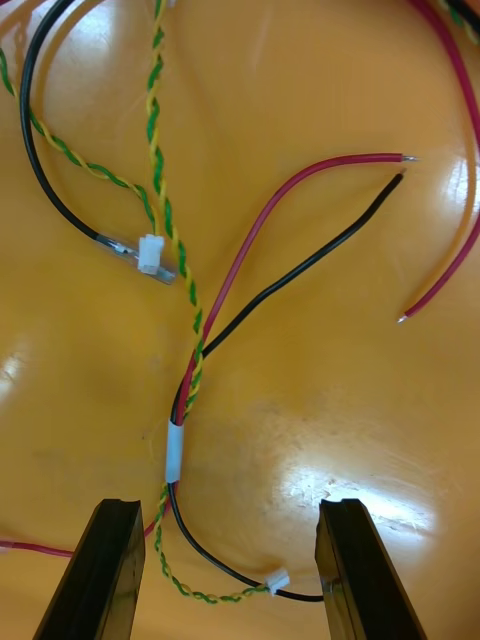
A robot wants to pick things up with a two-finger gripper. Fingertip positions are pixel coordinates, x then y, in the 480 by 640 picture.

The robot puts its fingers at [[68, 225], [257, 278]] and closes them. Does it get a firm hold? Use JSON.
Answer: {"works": true}

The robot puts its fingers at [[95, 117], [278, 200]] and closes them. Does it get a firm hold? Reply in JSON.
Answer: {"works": false, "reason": "misses"}

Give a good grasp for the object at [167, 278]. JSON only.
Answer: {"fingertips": [[109, 271], [211, 242]]}

